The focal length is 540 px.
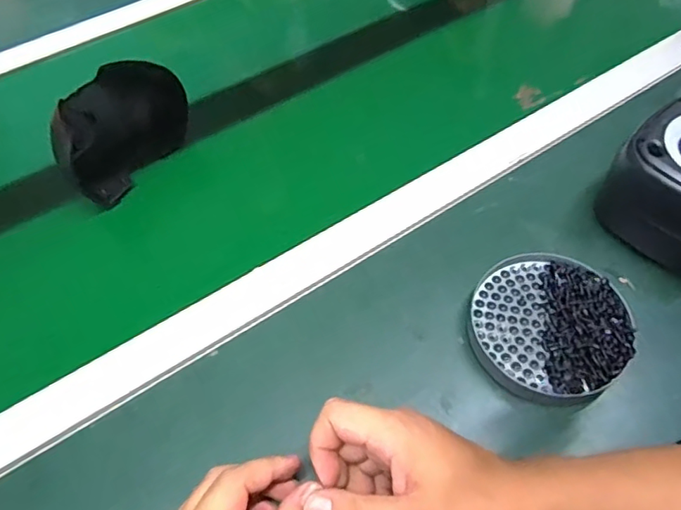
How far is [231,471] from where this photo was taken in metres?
0.31

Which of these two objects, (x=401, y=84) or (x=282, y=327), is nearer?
(x=282, y=327)

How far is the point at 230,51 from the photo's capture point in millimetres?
1168

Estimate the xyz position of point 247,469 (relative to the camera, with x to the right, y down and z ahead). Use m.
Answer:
(-0.052, 0.122, 0.308)

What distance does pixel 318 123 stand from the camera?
3.824 ft

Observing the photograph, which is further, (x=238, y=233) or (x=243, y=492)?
(x=238, y=233)

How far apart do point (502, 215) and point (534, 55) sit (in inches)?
28.53

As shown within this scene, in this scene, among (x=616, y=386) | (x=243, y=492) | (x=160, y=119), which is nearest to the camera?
(x=243, y=492)

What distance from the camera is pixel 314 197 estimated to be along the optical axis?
122.1 centimetres

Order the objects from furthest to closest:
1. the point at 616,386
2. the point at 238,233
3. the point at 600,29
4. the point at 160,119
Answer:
1. the point at 238,233
2. the point at 600,29
3. the point at 160,119
4. the point at 616,386

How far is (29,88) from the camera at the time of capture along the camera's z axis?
1081 mm

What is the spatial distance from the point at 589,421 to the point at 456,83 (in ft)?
2.80

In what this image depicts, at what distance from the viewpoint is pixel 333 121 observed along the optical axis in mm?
1164

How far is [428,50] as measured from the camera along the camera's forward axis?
106.4 centimetres

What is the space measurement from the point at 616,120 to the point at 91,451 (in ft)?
1.79

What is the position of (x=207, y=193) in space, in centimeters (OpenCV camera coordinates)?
(-27.8, -12.9, 113.7)

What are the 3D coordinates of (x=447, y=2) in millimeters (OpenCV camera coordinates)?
(228, -540, 1160)

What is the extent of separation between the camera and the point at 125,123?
1.634ft

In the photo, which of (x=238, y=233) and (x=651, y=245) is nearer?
(x=651, y=245)

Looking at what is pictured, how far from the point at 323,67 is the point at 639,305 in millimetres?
993

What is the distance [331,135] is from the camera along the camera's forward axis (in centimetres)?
117.9

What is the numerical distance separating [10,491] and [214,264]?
2.692 ft

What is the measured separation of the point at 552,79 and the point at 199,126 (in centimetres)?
73.1
